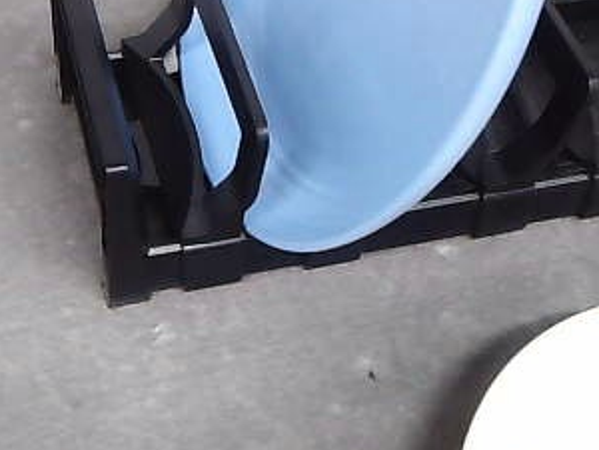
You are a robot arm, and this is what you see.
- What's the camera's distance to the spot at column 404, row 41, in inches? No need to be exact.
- roughly 12 inches
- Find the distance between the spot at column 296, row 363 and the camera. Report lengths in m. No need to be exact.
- roughly 0.34 metres
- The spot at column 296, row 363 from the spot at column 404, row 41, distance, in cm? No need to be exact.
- roughly 12 centimetres
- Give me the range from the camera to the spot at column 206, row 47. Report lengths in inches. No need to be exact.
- roughly 15 inches
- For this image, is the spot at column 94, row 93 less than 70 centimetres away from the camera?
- yes
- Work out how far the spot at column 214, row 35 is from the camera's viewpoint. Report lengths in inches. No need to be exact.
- roughly 13 inches
